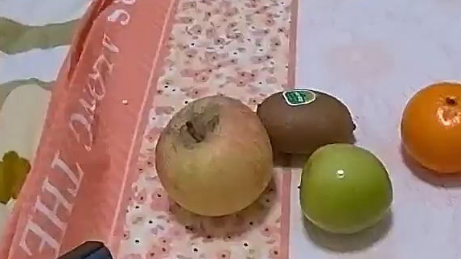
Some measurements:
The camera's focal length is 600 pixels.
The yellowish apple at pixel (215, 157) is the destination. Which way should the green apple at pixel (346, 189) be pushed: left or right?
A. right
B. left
B

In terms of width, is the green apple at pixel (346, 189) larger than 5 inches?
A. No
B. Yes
A

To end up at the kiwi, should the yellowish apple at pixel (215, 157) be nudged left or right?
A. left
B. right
B

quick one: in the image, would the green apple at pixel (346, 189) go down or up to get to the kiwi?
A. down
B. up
B

